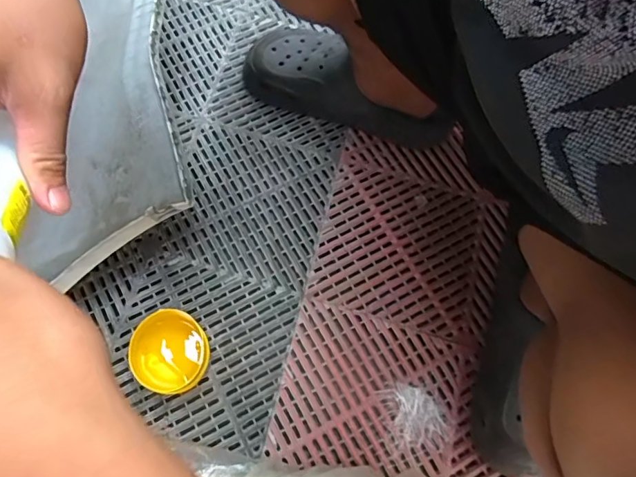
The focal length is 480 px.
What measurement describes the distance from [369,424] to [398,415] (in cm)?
3.4

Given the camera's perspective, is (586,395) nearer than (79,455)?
No

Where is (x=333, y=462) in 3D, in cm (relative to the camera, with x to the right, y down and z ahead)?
(1.3, 24.7, 53.9)

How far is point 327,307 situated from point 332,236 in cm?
9.4

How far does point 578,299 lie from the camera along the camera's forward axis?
30.6 centimetres

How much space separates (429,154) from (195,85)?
0.343 m

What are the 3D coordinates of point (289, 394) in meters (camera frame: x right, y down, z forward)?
(-0.036, 0.179, 0.552)

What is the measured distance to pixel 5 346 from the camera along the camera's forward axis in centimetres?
13.7

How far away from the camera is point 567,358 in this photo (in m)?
0.290

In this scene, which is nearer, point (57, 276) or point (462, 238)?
point (57, 276)

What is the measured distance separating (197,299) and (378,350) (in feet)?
0.735

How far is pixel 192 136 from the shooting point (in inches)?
25.26

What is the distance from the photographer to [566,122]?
0.267m

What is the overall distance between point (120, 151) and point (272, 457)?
0.377 meters

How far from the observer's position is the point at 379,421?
55.4 cm

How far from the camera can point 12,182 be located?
0.714 feet

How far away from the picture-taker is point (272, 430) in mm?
535

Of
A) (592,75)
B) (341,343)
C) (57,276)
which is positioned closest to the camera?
(592,75)

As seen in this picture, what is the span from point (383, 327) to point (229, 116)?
350 millimetres

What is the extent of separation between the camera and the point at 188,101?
662 millimetres

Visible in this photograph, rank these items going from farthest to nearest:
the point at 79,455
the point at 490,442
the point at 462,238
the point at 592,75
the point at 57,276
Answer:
the point at 462,238 > the point at 490,442 > the point at 57,276 > the point at 592,75 > the point at 79,455

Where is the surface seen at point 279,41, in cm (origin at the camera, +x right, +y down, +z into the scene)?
(-5.5, -26.7, 64.5)

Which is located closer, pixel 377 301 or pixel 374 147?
pixel 377 301
